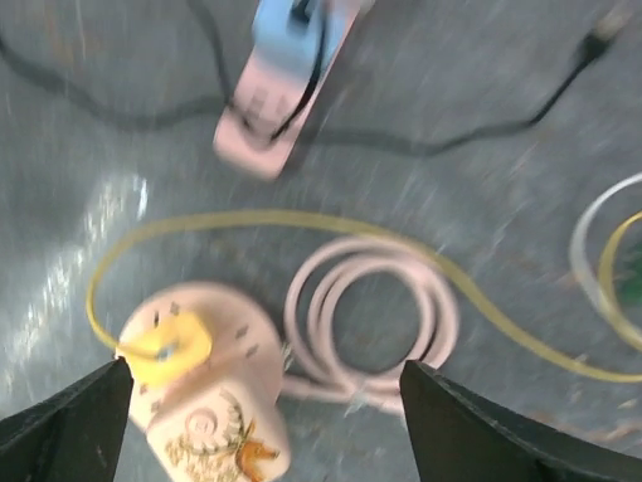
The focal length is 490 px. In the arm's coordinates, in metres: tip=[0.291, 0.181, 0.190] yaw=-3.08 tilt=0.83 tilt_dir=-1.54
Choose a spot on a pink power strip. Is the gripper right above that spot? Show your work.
Pink power strip: pixel (267, 93)
Where the gripper would land: (259, 330)
Error right in the picture ≈ 0.004 m
Error up in the picture ≈ 0.137 m
Picture right, in the arm's axes = (cos(yaw), sin(yaw)) = (cos(-3.08), sin(-3.08)) = (-0.998, -0.062)
Picture up, in the arm's axes = (-sin(yaw), cos(yaw)) = (0.062, -0.998)
Move = error right × picture right + error up × picture up = 0.004 × (-0.998, -0.062) + 0.137 × (0.062, -0.998) = (0.005, -0.137) m
Goal = tip + move = (0.291, 0.181) + (0.005, -0.137) = (0.296, 0.044) m
Distance to move = √(0.005² + (-0.137)²) = 0.137 m
Lined up (within 0.02 m)? 0.137 ≥ 0.02, so no
